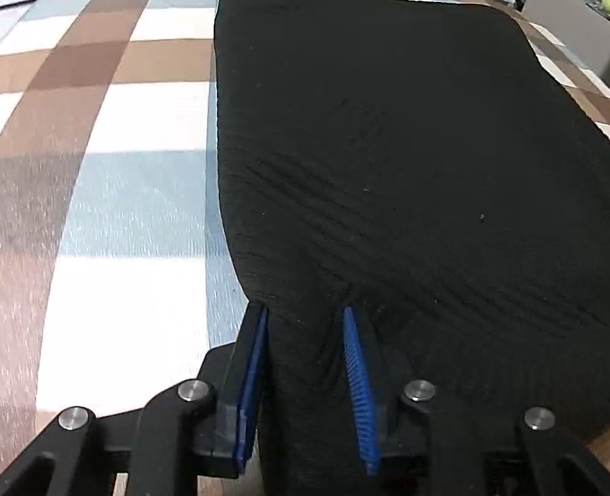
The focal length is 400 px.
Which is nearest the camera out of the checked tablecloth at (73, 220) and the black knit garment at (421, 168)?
The checked tablecloth is the nearer one.
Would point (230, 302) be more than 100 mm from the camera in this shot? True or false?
true
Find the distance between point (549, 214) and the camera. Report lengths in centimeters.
I'd estimate 21 cm.
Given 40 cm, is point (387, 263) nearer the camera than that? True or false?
true
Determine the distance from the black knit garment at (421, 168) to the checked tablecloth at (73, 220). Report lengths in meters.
Around 0.19 m.
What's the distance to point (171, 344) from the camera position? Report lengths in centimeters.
Estimated at 16 cm.
